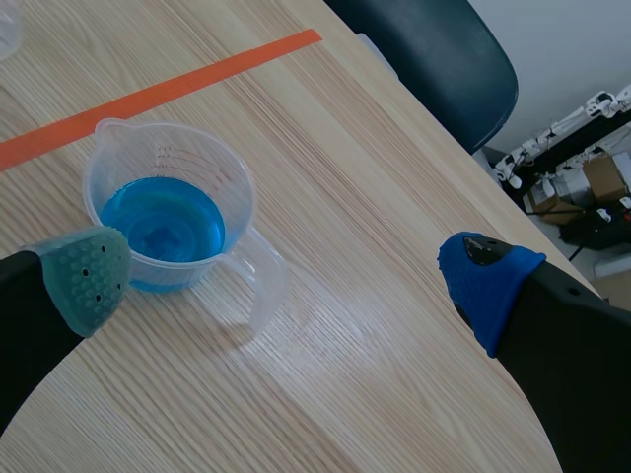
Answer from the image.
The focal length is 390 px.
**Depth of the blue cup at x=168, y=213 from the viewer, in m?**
0.281 m

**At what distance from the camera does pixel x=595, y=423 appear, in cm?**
7.2 cm

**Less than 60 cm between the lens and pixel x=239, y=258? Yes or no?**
yes

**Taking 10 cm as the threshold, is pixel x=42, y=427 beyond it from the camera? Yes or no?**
yes

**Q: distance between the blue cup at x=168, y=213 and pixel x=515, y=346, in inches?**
9.9 in

